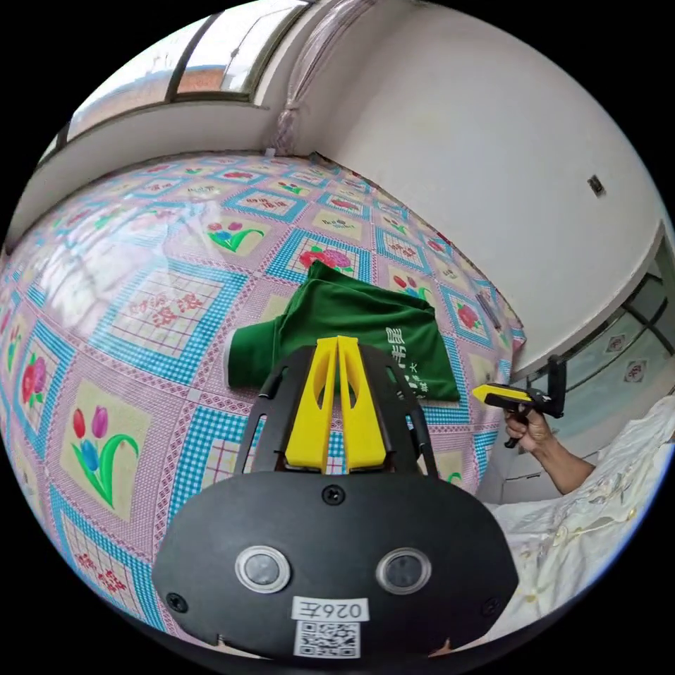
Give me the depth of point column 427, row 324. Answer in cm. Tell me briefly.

Point column 427, row 324 lies at roughly 57.9 centimetres from the camera.

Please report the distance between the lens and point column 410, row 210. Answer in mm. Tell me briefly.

In camera coordinates, point column 410, row 210 has a depth of 1324 millimetres.

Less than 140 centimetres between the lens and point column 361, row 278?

Yes

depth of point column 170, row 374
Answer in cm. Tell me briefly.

Looking through the camera, point column 170, row 374 is about 26.6 centimetres away.

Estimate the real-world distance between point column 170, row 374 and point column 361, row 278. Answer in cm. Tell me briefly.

Straight-line distance, point column 170, row 374 to point column 361, row 278: 55.0 centimetres.

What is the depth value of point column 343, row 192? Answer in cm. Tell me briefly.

Point column 343, row 192 appears at a camera distance of 110.9 centimetres.

